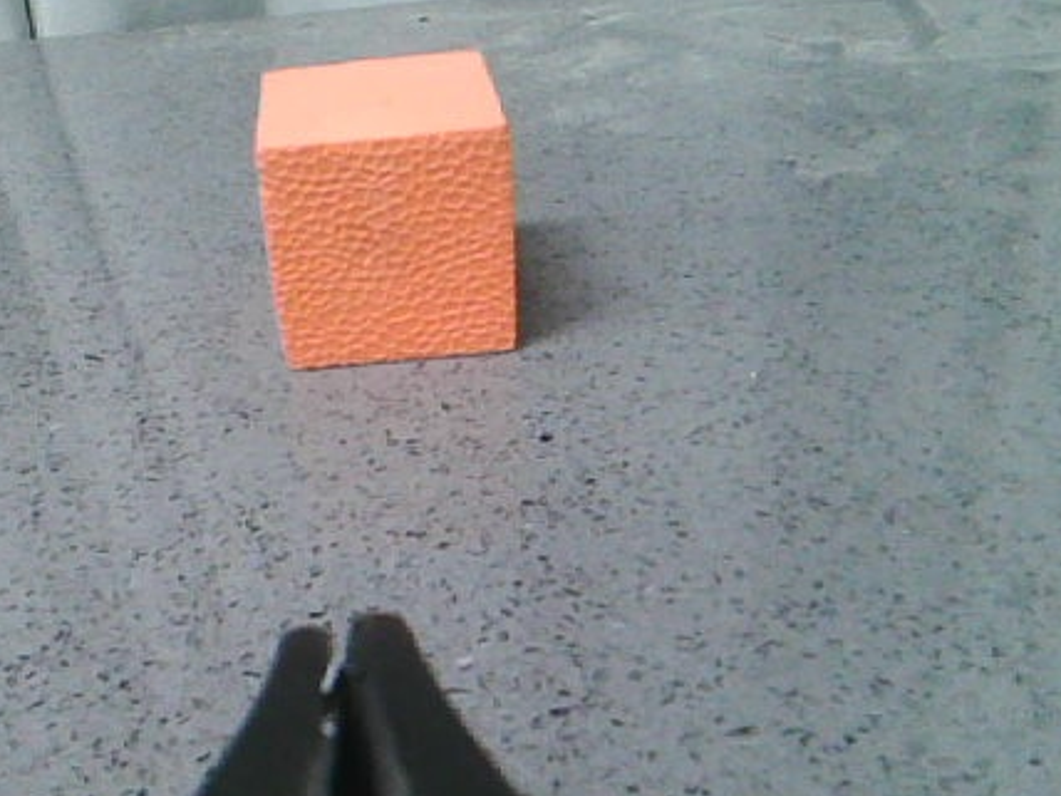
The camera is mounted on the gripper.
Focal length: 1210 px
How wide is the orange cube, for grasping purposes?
about 2.3 inches

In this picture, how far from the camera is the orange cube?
about 11.2 inches

